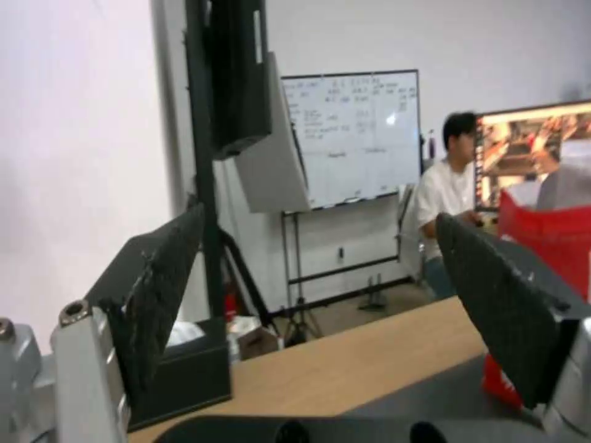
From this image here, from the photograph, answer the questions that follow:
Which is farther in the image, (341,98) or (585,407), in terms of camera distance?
(341,98)

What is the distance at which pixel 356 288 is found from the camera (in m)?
3.352

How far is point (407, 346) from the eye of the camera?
713 millimetres

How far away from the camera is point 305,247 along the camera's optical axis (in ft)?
10.322

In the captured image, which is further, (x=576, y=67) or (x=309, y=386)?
(x=576, y=67)

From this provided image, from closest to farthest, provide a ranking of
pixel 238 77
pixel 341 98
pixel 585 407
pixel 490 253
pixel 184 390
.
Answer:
pixel 585 407
pixel 490 253
pixel 184 390
pixel 238 77
pixel 341 98

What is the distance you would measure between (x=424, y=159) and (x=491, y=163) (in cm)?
203.6

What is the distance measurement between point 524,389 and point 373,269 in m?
3.447

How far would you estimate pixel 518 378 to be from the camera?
0.081 meters

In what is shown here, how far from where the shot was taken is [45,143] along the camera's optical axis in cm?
58.2

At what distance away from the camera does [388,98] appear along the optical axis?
314.1 cm

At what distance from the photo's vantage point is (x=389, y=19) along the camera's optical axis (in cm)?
315.4

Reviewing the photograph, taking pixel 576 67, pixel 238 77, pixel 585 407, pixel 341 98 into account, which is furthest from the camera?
pixel 576 67

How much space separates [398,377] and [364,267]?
2.813 metres

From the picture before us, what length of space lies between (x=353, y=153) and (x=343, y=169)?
169 mm

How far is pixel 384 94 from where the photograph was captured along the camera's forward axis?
3.118 m

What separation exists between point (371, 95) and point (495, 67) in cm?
178.5

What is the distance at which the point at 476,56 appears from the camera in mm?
3498

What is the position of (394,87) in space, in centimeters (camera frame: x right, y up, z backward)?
(107.6, 106.8, -314.2)

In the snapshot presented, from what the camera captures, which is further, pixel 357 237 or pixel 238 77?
pixel 357 237

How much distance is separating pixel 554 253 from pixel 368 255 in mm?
3102

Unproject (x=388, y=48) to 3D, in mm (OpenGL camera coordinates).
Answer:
(1017, 1392, -3175)

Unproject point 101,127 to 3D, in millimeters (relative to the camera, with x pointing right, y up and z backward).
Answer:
(-392, 145, -607)
